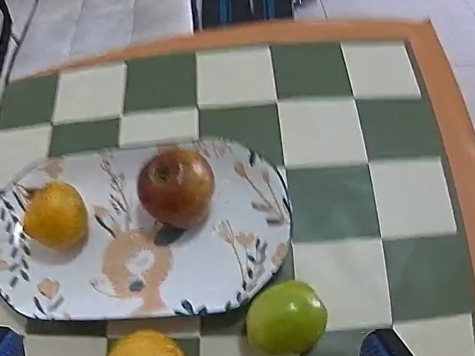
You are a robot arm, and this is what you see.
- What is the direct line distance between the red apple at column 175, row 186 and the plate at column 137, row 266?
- roughly 8.3cm
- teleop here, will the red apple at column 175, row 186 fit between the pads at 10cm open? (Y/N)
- Y
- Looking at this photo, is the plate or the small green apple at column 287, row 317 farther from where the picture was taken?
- the plate
